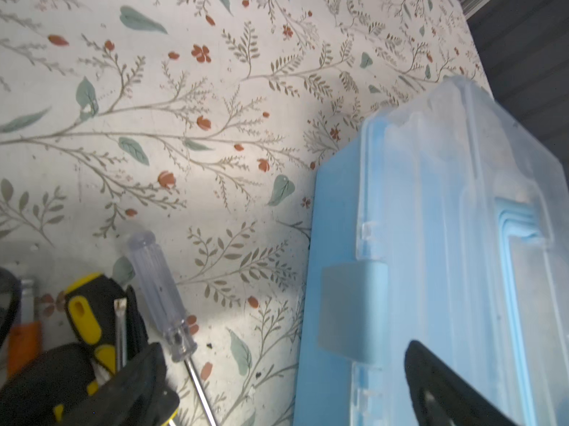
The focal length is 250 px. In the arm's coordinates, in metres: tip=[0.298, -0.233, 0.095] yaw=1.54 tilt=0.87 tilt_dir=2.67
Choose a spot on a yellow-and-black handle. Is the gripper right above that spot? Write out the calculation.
Yellow-and-black handle: pixel (90, 315)
Where the gripper would land: (224, 331)
Error right in the picture ≈ -0.072 m
Error up in the picture ≈ 0.014 m
Picture right, in the arm's axes = (cos(yaw), sin(yaw)) = (cos(1.54), sin(1.54)) = (0.031, 1.000)
Picture up, in the arm's axes = (-sin(yaw), cos(yaw)) = (-1.000, 0.031)
Move = error right × picture right + error up × picture up = -0.072 × (0.031, 1.000) + 0.014 × (-1.000, 0.031) = (-0.016, -0.072) m
New position = tip + move = (0.298, -0.233) + (-0.016, -0.072) = (0.282, -0.305) m
Distance to move = √((-0.016)² + (-0.072)²) = 0.074 m
Lined up (within 0.02 m)? 0.074 ≥ 0.02, so no
